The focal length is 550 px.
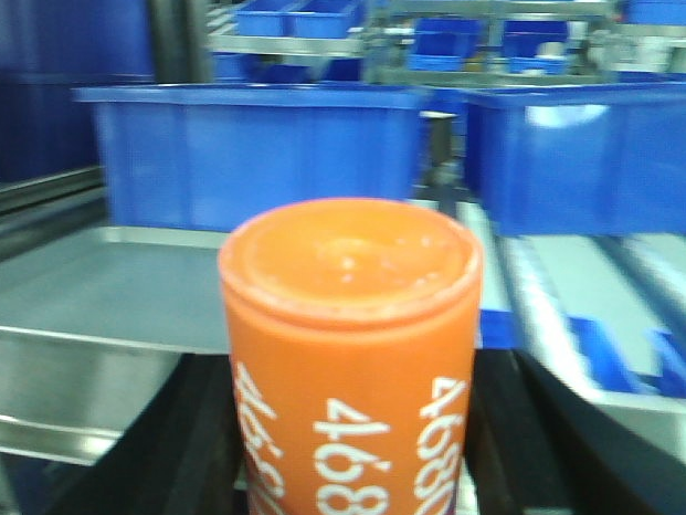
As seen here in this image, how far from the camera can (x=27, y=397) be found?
0.363m

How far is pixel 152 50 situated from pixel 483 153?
0.649m

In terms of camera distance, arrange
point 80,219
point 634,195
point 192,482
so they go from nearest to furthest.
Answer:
point 192,482, point 634,195, point 80,219

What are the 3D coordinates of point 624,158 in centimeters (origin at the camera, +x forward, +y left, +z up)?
(59.5, -30.6, 10.8)

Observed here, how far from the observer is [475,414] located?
9.8 cm

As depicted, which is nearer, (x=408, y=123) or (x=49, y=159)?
(x=408, y=123)

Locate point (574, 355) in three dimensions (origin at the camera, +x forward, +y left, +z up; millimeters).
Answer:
(410, -172, -72)

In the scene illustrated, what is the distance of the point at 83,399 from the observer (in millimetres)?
356

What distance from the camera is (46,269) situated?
0.510m

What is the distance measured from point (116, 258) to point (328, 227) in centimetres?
50.1

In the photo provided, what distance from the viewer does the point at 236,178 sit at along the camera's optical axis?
1.870 ft

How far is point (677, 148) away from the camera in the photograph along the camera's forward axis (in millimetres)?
582

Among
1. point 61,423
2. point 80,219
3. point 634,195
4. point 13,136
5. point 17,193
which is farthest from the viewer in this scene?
point 13,136

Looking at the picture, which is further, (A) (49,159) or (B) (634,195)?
(A) (49,159)

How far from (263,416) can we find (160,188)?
1.770 feet

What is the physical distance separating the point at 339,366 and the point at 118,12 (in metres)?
1.124

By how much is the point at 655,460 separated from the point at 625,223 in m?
0.618

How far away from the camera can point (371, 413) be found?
0.271 feet

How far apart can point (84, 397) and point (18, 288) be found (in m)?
0.176

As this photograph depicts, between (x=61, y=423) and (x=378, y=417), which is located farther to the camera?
(x=61, y=423)

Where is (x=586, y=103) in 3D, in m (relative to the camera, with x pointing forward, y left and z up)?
(0.583, -0.259, 0.165)

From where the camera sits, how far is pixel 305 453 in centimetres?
8.8

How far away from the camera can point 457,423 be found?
95mm
